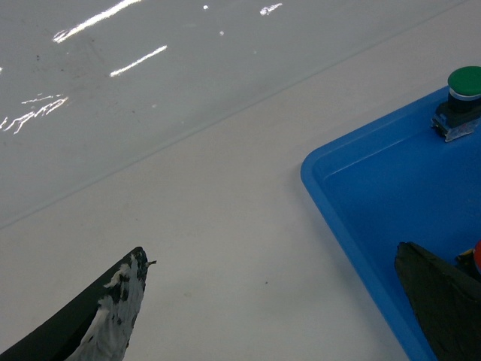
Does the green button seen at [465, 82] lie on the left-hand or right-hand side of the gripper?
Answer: right
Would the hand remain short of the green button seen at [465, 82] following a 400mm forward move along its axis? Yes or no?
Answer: no
